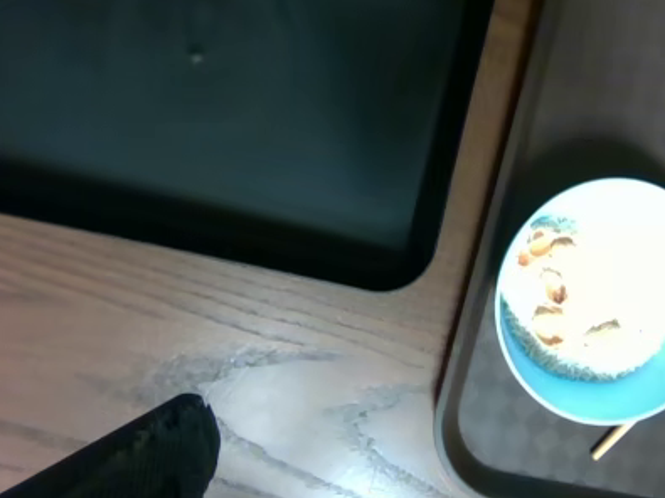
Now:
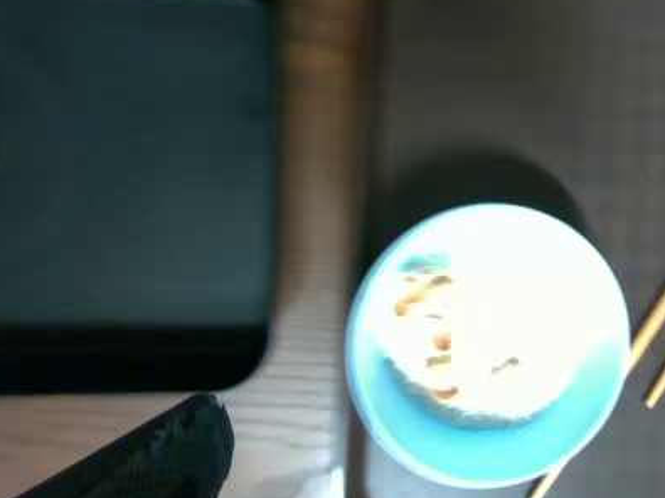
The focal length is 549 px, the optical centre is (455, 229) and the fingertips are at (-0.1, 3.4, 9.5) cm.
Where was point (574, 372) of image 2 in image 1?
[661, 345]
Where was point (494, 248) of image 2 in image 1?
[619, 222]
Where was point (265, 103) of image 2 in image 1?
[452, 57]
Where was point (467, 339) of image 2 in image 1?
[580, 296]
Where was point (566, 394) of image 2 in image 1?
[650, 363]
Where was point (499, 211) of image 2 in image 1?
[642, 188]
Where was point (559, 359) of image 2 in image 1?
[654, 330]
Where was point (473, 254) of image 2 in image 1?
[602, 224]
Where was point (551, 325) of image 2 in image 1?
[652, 300]
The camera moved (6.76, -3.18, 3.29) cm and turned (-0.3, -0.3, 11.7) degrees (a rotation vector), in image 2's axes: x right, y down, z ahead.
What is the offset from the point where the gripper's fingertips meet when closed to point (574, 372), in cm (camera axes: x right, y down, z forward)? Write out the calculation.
Match in image 1: (661, 345)
Lens distortion: small
Without the rotation = (661, 345) rotated by (0.3, 0.3, -11.7) degrees = (683, 298)
Disparity in x = 683 - 574 = 109 px
Pixels from centre = 683 - 455 = 228 px
Depth = (focal length × move right - pixels from centre × move ahead) / disparity = (549 × 6.76 - 228 × 3.29) / 109 = (3711.24 - 750.12) / 109 = 2961.12 / 109 = 27.2 cm
Right of the camera = (x - centre x) × depth / focal length = (574 - 455) × 27.2 / 549 = 5.9 cm
Down from the camera = (y - centre y) × depth / focal length = (372 - 229) × 27.2 / 549 = 7.1 cm
From the fingertips = (right, down, depth) - fingertips = (5.9, 7.1, 27.2) - (-0.1, 3.4, 9.5) = (6.0, 3.7, 17.7) cm
Between the fingers? no
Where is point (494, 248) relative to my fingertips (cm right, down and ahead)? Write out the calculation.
Match in image 1: (619, 222)
Lens distortion: small
Without the rotation = (619, 222) rotated by (0.3, 0.3, -11.7) degrees = (617, 186)
Disparity in x = 617 - 494 = 123 px
Pixels from centre = 617 - 455 = 162 px
Depth = (focal length × move right - pixels from centre × move ahead) / disparity = (549 × 6.76 - 162 × 3.29) / 123 = (3711.24 - 532.98) / 123 = 3178.26 / 123 = 25.8 cm
Right of the camera = (x - centre x) × depth / focal length = (494 - 455) × 25.8 / 549 = 1.8 cm
Down from the camera = (y - centre y) × depth / focal length = (248 - 229) × 25.8 / 549 = 0.9 cm
From the fingertips = (right, down, depth) - fingertips = (1.8, 0.9, 25.8) - (-0.1, 3.4, 9.5) = (1.9, -2.5, 16.3) cm
Between the fingers? no
